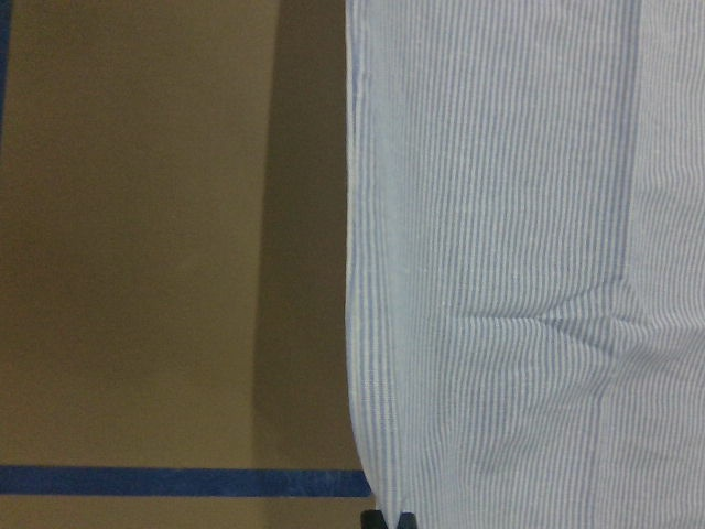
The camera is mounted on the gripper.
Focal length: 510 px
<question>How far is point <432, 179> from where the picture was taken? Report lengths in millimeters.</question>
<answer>191 millimeters</answer>
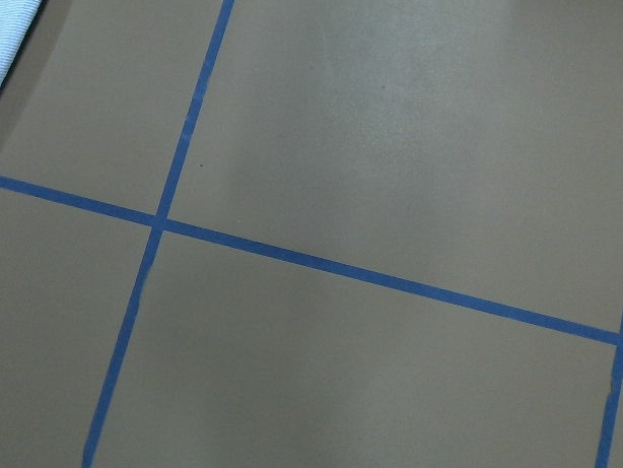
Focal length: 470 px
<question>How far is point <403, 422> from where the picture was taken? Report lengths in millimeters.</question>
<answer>381 millimeters</answer>
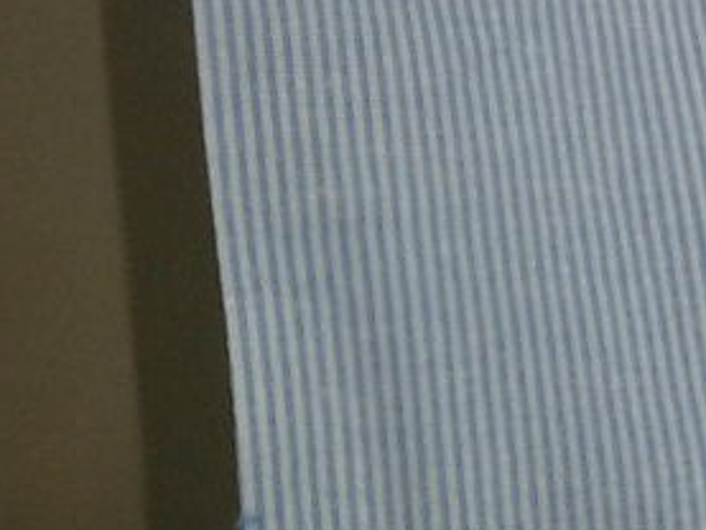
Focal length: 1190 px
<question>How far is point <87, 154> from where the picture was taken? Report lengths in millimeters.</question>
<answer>185 millimeters</answer>
